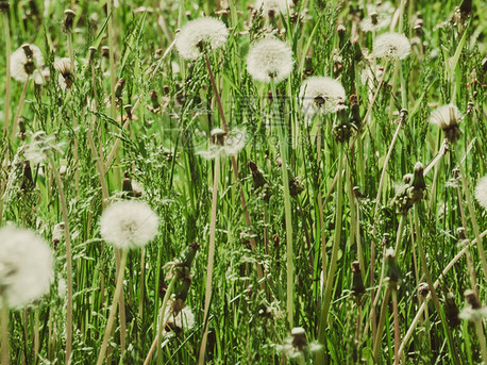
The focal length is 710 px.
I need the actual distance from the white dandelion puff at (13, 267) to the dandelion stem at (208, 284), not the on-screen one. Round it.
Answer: 17 cm
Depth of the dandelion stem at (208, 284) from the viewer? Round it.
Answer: 52 cm
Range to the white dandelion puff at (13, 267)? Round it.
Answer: 38 cm
